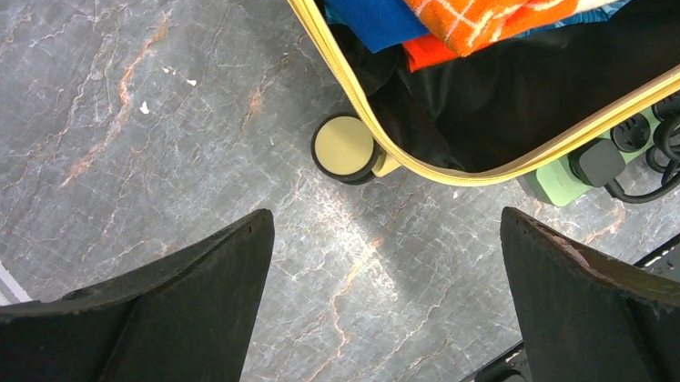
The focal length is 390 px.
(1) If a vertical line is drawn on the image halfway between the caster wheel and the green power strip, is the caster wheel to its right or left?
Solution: left
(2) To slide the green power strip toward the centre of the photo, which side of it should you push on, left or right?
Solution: right
